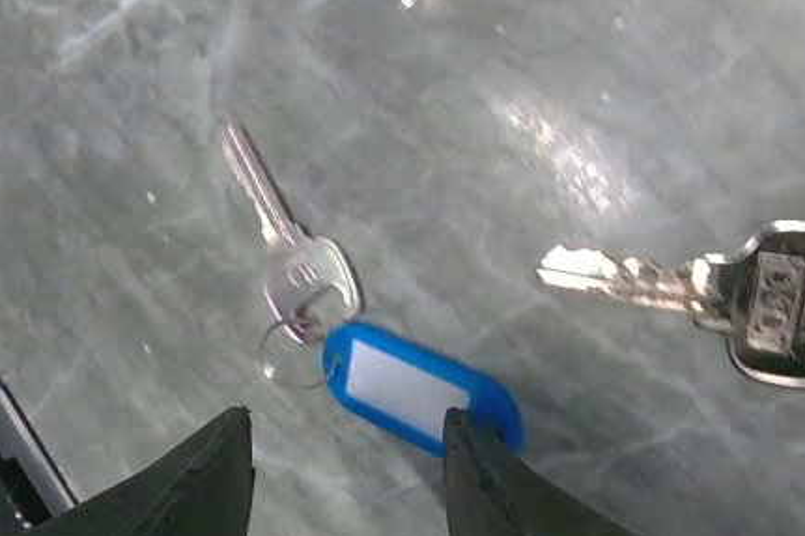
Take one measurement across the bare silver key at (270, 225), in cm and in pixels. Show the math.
True span: about 4.7 cm
Edges: (226, 159), (336, 324)
Apparent span = sqrt((336 - 226)^2 + (324 - 159)^2) = 198 px
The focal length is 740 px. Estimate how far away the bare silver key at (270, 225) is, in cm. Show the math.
Depth = focal length * true span / apparent span = 740 * 4.7 / 198 = 17.6 cm
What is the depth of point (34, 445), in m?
0.27
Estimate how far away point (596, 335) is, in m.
0.13
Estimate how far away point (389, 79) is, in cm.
14.3
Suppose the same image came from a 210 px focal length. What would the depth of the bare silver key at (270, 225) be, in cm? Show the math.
Depth = focal length * true span / apparent span = 210 * 4.7 / 198 = 5.0 cm
